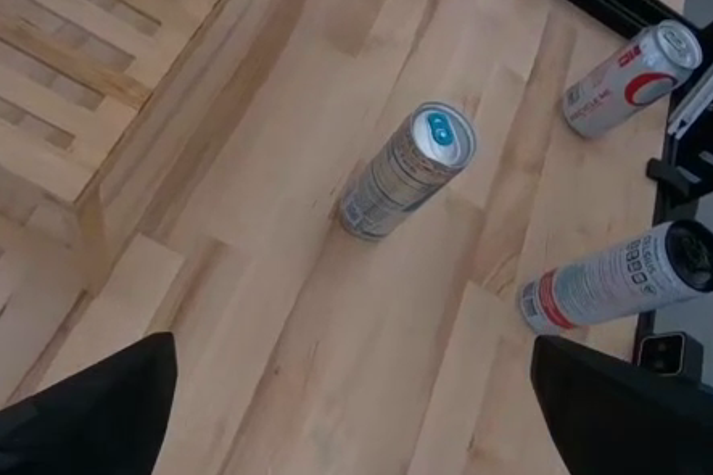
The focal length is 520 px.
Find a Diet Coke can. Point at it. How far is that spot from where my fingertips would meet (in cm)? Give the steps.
Where the fingertips would meet: at (367, 363), depth ≈ 11.0 cm
Diet Coke can: at (657, 60), depth ≈ 48.5 cm
Forward = object depth - fingertip depth = 48.5 - 11.0 = 37.5 cm
Right of the fingertips ≈ 30.8 cm
Down from the fingertips ≈ -21.9 cm
Straight-line distance = √(forward² + right² + down²) = √(37.5² + 30.8² + (-21.9)²) = 53.2 cm
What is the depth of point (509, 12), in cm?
62.1
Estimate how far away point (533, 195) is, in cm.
54.5
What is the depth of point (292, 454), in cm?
39.0
